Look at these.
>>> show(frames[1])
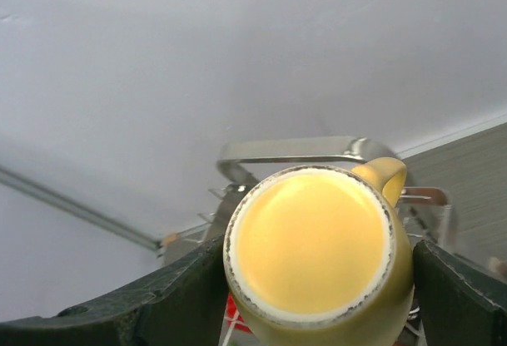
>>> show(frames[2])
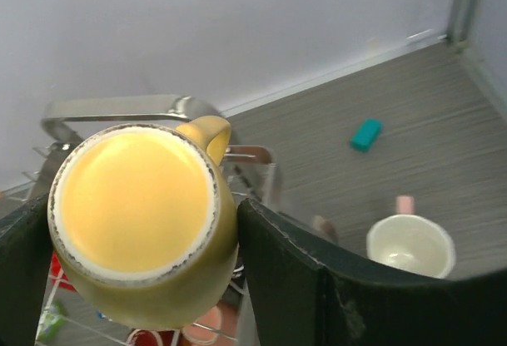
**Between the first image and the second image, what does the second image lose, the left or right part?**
Left

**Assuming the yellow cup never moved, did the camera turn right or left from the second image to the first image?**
Left

